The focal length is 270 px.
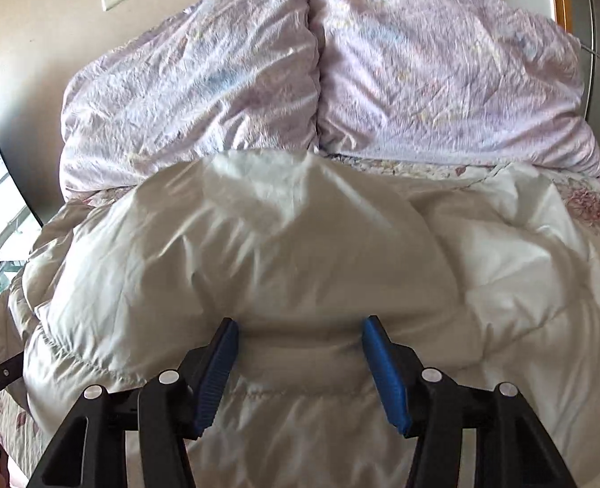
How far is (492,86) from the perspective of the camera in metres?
0.274

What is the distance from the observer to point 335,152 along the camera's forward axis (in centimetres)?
38.3

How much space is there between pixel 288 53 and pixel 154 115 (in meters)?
0.248

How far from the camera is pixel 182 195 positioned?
154 millimetres

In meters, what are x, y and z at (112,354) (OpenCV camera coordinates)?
(-0.090, 0.052, 0.101)

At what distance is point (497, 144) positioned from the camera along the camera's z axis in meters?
0.307

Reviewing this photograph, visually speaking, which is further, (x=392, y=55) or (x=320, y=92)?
(x=320, y=92)

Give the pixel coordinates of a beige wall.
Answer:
[34, 22]

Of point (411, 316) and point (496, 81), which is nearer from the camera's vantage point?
point (411, 316)

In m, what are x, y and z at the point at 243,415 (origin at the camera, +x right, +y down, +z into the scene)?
(-0.024, 0.071, 0.096)

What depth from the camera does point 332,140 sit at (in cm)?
37.9

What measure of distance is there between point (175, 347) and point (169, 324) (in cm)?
1.1

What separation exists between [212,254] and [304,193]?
5.4 centimetres

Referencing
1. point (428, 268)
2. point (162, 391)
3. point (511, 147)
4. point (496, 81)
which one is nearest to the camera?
point (162, 391)

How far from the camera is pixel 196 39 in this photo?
0.328m

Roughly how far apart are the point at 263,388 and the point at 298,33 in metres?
0.431

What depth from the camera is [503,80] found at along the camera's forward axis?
261mm

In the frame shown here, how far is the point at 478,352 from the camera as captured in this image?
0.100m
